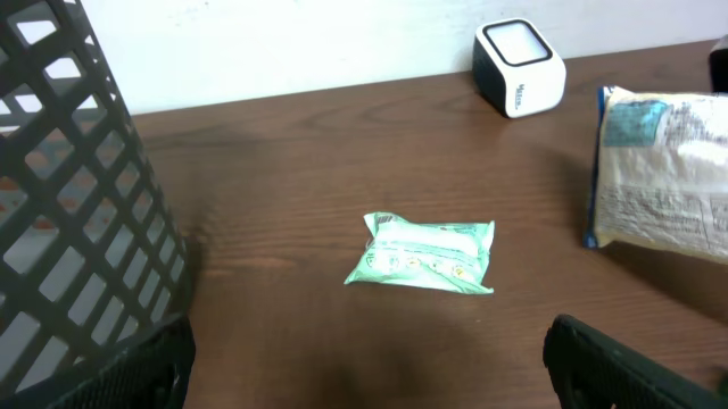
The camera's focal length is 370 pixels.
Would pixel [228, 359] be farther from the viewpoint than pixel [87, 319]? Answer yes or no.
yes
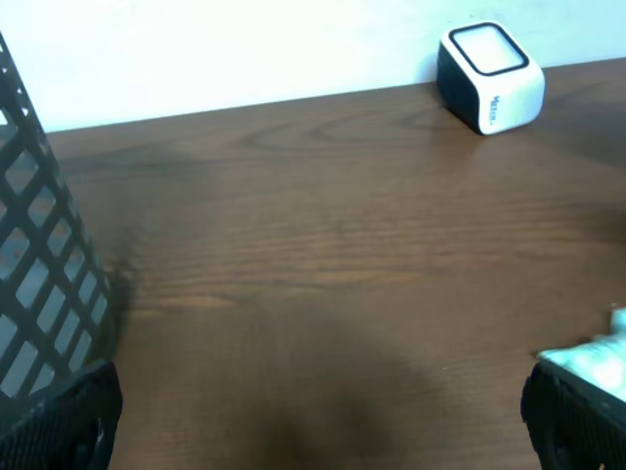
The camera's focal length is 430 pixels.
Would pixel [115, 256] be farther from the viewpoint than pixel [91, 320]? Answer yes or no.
yes
